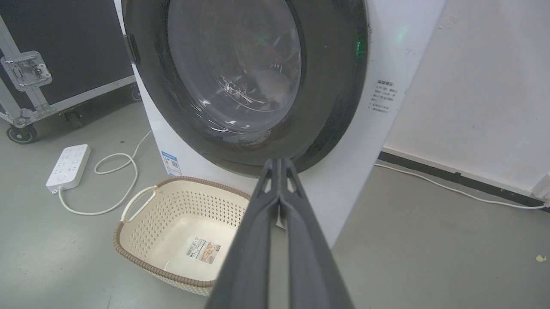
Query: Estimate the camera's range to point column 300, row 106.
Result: approximately 14.3 in
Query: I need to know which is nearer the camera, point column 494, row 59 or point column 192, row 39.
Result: point column 192, row 39
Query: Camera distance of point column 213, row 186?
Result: approximately 23.8 in
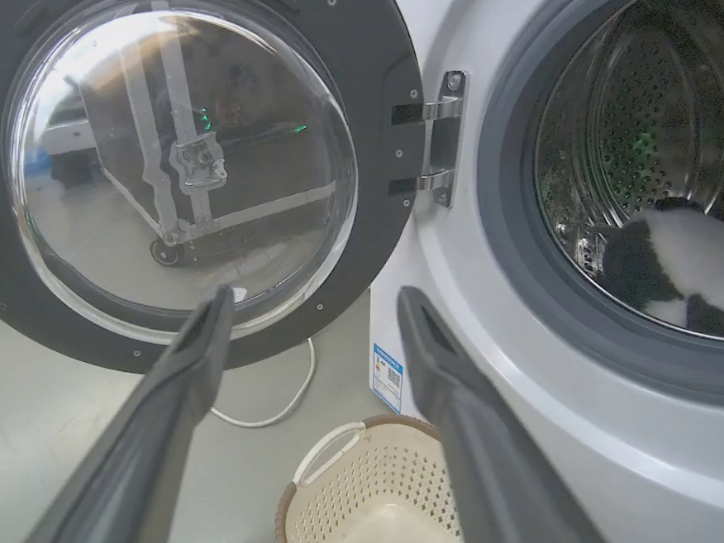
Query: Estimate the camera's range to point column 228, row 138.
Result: approximately 14.2 in
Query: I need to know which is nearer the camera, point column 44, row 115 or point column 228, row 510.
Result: point column 44, row 115
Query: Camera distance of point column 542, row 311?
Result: approximately 17.8 in
